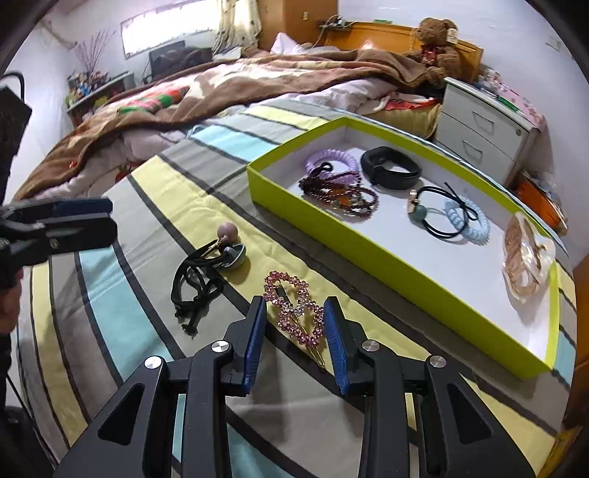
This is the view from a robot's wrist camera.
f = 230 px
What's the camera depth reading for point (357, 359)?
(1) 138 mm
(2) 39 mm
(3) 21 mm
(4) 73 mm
(4) 73 mm
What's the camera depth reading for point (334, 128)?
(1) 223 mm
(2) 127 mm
(1) 223 mm
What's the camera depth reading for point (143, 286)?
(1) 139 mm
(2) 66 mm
(1) 139 mm
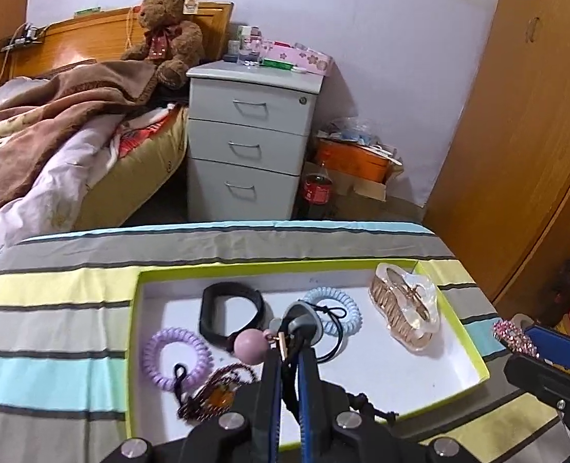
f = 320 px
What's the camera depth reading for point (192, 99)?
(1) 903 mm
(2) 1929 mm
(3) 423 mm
(1) 903 mm
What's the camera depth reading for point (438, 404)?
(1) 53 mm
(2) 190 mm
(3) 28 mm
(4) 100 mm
(2) 190 mm
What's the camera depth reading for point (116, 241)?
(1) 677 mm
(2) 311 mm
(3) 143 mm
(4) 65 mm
(2) 311 mm
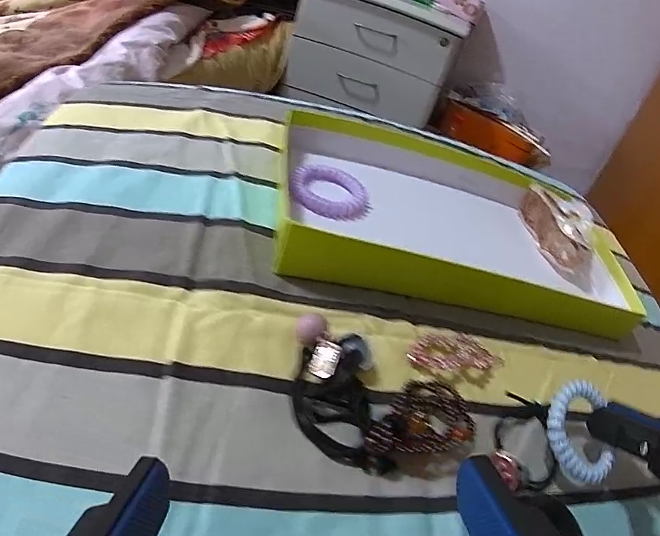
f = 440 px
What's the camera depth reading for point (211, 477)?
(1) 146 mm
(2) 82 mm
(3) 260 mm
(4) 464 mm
(1) 146 mm
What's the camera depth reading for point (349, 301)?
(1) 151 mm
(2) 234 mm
(2) 234 mm
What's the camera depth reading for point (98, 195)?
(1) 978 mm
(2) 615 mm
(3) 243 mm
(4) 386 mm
(3) 243 mm
